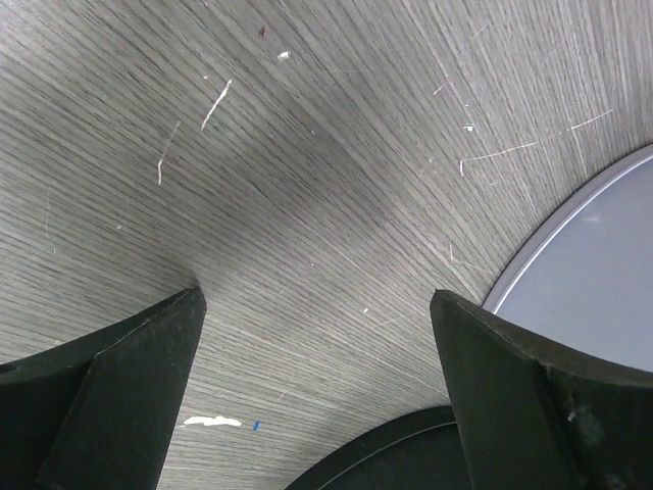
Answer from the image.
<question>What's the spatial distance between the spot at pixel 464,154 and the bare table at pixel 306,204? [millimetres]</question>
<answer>75 millimetres</answer>
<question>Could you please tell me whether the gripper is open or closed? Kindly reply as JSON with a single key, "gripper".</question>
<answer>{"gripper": "open"}</answer>
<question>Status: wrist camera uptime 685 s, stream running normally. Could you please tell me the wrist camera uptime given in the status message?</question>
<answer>It is 685 s.</answer>
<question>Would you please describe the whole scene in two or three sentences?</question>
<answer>The camera looks down at a grey, wood-grained surface marked with scratches and small specks of paint or debris. Two dark gripper fingers reach in from the lower left and lower right. Part of a pale grey-lavender item with a curved rim is visible at the right, and part of a black item with a curved rim is at the bottom.</answer>
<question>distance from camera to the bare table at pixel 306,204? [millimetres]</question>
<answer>150 millimetres</answer>
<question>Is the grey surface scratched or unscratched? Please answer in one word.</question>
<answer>Scratched</answer>
